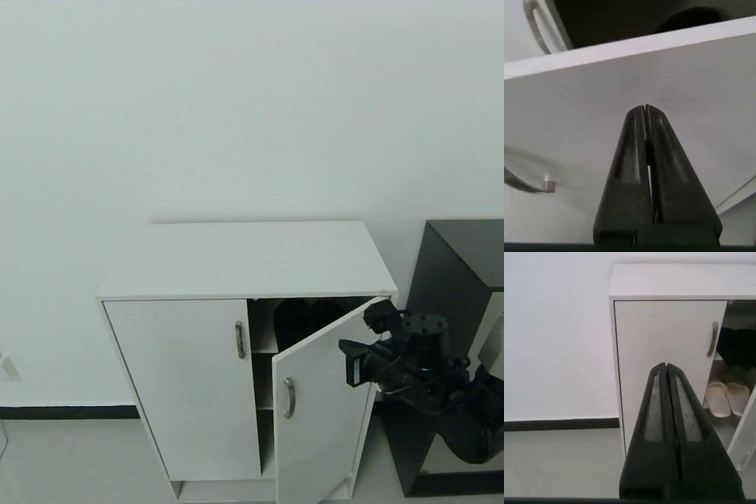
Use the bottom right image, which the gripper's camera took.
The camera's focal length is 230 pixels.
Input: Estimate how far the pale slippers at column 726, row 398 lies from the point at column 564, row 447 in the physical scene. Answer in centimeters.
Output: Somewhere around 67.3 centimeters.
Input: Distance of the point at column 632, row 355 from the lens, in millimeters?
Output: Its depth is about 497 millimeters.
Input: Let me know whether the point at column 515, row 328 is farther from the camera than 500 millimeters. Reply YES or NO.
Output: YES
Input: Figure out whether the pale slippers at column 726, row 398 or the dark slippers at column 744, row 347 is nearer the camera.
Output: Closer: the dark slippers
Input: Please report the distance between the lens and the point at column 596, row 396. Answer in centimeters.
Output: The camera is 92.4 centimeters from the point at column 596, row 396.
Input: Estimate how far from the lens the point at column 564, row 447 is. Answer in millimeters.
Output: It's roughly 976 millimeters from the lens.
